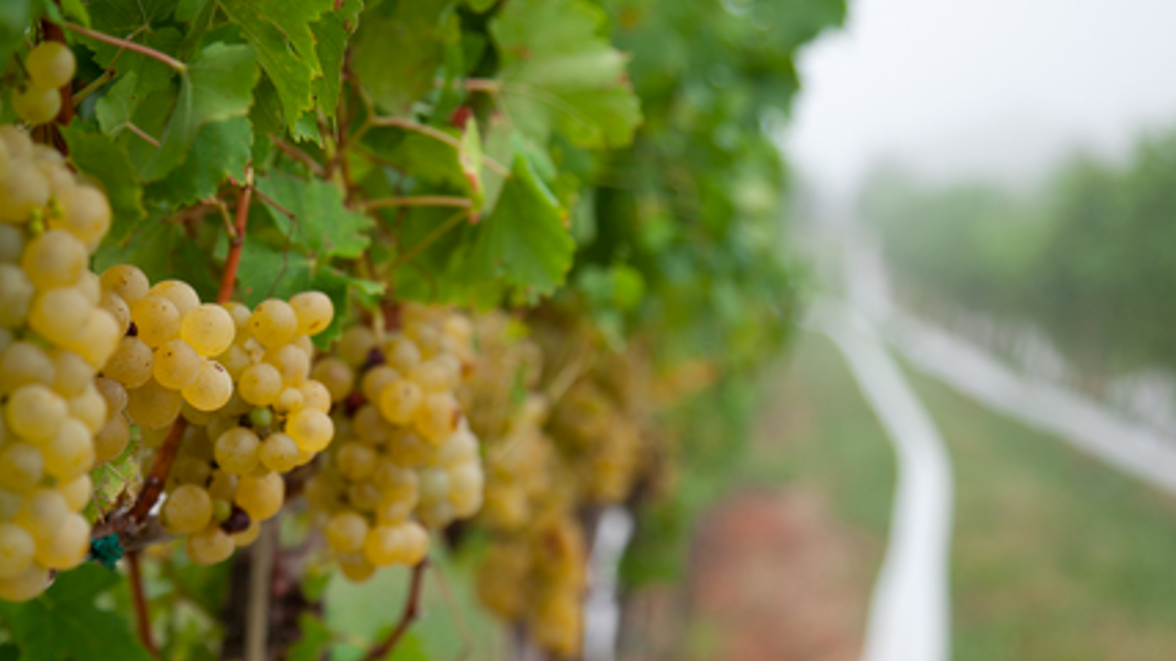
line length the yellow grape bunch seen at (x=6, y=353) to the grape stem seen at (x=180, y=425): 12.5 centimetres
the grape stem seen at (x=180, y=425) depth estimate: 47.0 centimetres
